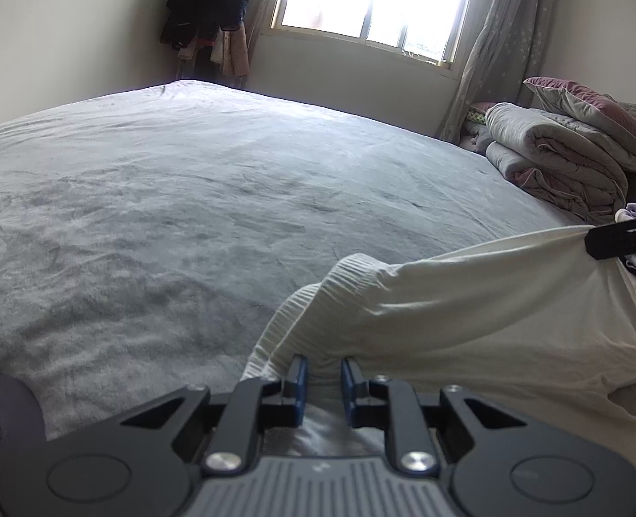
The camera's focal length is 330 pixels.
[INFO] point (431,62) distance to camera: 216.0 centimetres.
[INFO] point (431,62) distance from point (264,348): 270.7 centimetres.
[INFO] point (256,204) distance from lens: 32.5 centimetres.
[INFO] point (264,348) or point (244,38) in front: Point (264,348).
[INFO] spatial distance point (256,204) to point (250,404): 26.4 centimetres.
